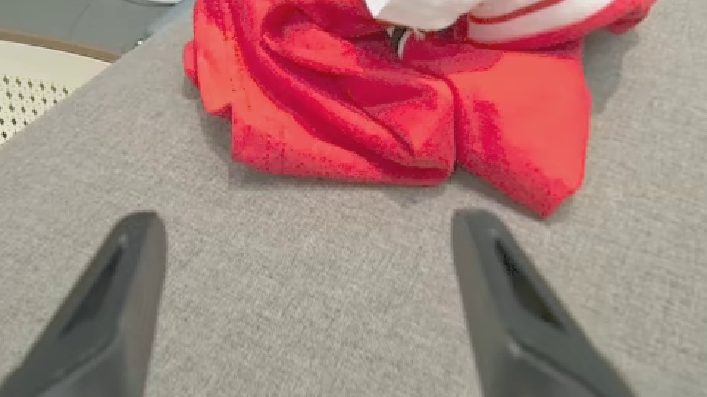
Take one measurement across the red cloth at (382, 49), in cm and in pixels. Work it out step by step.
Real size ≈ 13.4 cm
Edges: (195, 20), (584, 81)
Apparent size = √((584 − 195)² + (81 − 20)²) = 394 px
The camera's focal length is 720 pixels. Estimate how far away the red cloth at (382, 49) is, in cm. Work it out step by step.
Depth = focal length × real size / apparent size = 720 × 13.4 / 394 = 24.5 cm
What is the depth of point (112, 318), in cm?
8.1
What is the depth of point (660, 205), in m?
0.236
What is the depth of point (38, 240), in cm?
22.9
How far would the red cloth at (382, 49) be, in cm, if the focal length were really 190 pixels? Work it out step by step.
Depth = focal length × real size / apparent size = 190 × 13.4 / 394 = 6.5 cm
